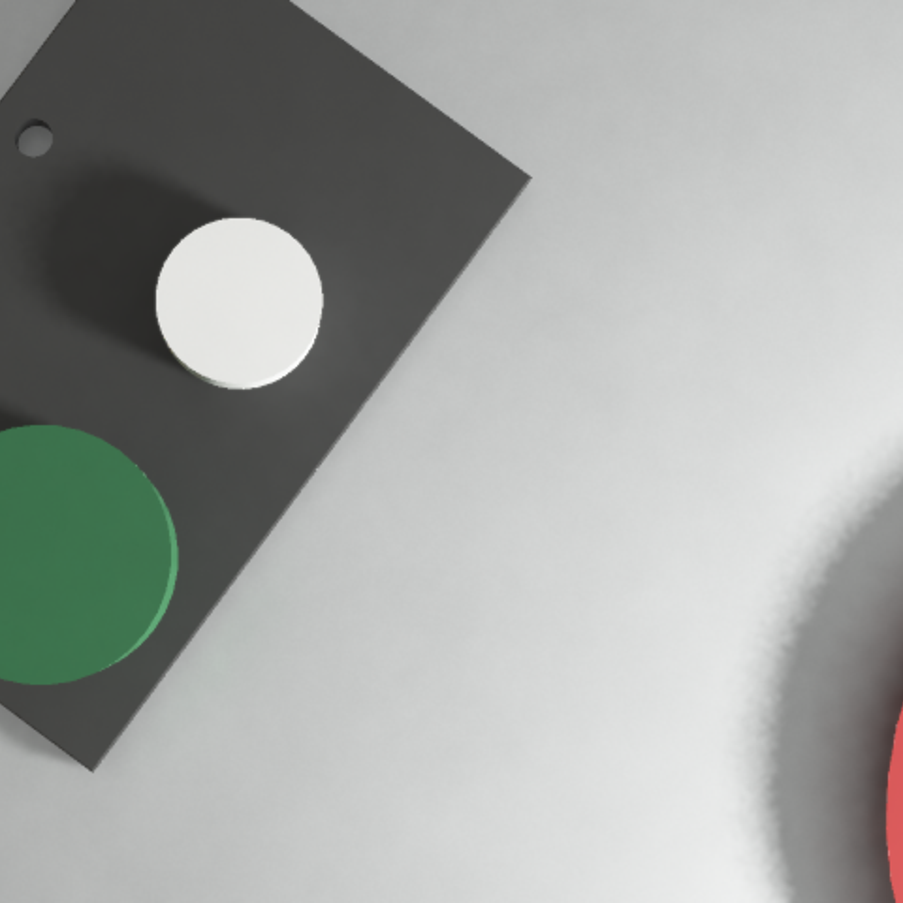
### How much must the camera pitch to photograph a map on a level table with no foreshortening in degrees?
6 deg

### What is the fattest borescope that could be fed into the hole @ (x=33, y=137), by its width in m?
0.008 m

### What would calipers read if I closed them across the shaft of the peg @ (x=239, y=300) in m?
0.034 m

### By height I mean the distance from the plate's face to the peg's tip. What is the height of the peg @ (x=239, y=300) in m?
0.013 m

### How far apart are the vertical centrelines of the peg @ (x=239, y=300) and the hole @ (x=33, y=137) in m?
0.056 m

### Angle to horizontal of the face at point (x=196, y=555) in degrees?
0 deg

